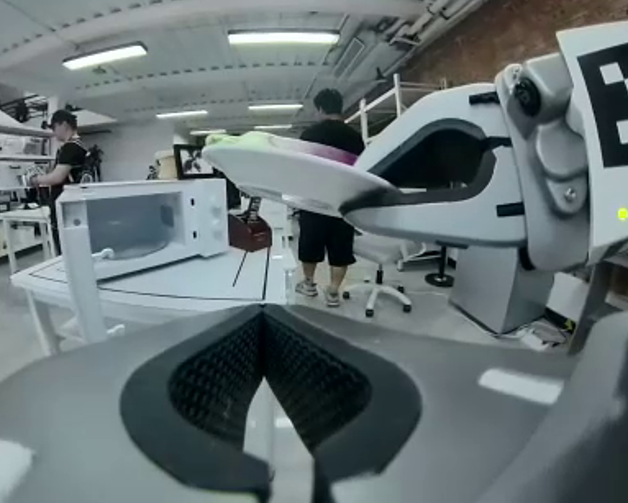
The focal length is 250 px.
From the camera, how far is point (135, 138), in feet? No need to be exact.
about 11 feet
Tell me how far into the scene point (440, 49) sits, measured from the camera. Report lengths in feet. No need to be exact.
about 7 feet
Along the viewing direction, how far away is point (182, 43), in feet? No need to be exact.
about 7 feet
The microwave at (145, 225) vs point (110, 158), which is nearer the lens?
the microwave at (145, 225)
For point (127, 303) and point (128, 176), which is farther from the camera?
point (128, 176)
